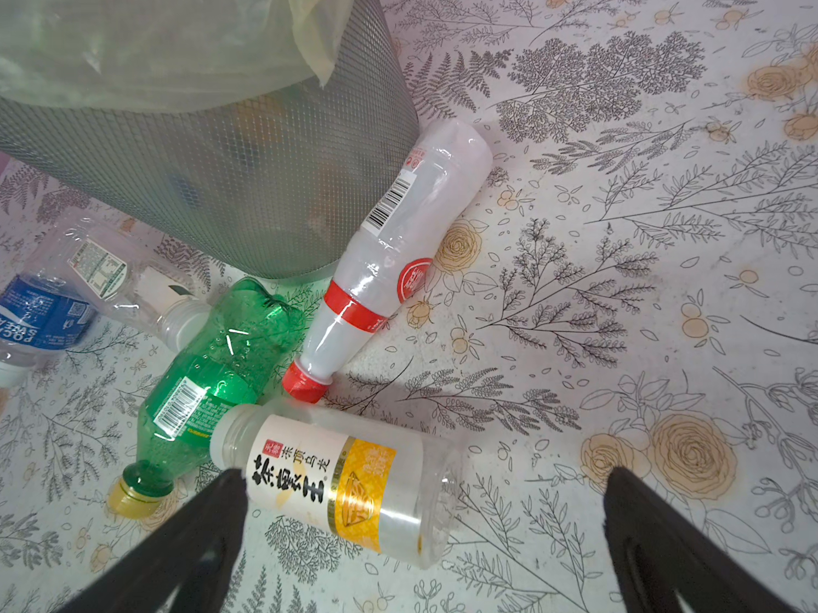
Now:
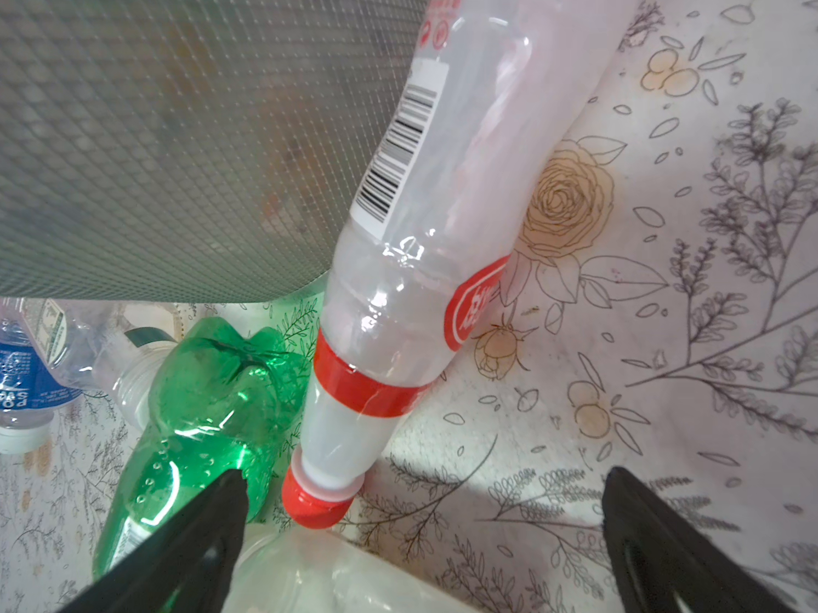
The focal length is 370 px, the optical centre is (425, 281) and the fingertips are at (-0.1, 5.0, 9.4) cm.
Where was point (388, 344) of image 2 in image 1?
[374, 289]
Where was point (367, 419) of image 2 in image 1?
[356, 331]
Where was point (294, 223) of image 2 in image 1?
[321, 226]
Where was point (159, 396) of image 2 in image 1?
[223, 307]
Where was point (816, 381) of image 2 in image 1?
[544, 325]
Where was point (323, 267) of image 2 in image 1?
[327, 258]
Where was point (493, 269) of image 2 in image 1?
[423, 261]
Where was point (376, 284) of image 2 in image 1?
[373, 258]
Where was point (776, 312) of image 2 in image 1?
[534, 298]
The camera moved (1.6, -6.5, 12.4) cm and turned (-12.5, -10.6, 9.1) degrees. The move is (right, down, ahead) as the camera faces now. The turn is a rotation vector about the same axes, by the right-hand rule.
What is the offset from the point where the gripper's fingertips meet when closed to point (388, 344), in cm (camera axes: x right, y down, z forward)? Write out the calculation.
Match in image 1: (374, 289)
Lens distortion: small
Without the rotation = (374, 289) rotated by (12.5, 10.6, -9.1) degrees = (438, 210)
Shift in y = 210 - 344 = -134 px
Pixels from centre = 210 - 281 = -71 px
Depth = (focal length × move down - pixels from centre × move ahead) / shift = (370 × (-6.5) - (-71) × 12.4) / (-134) = (-2405 - (-880.4)) / (-134) = -1524.6 / (-134) = 11.4 cm
Right of the camera = (x - centre x) × depth / focal length = (388 - 425) × 11.4 / 370 = -1.1 cm
Down from the camera = (y - centre y) × depth / focal length = (344 - 281) × 11.4 / 370 = 1.9 cm
From the fingertips = (right, down, depth) - fingertips = (-1.1, 1.9, 11.4) - (-0.1, 5.0, 9.4) = (-1.0, -3.1, 2.0) cm
Between the fingers? no
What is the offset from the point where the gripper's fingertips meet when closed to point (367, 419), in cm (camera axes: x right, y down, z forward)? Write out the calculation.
Match in image 1: (356, 331)
Lens distortion: small
Without the rotation = (356, 331) rotated by (12.5, 10.6, -9.1) degrees = (428, 255)
Shift in y = 255 - 419 = -164 px
Pixels from centre = 255 - 281 = -26 px
Depth = (focal length × move down - pixels from centre × move ahead) / shift = (370 × (-6.5) - (-26) × 12.4) / (-164) = (-2405 - (-322.4)) / (-164) = -2082.6 / (-164) = 12.7 cm
Right of the camera ≈ -2.0 cm
Down from the camera ≈ 4.5 cm
From the fingertips = (right, down, depth) - fingertips = (-2.0, 4.5, 12.7) - (-0.1, 5.0, 9.4) = (-1.9, -0.5, 3.3) cm
Between the fingers? no
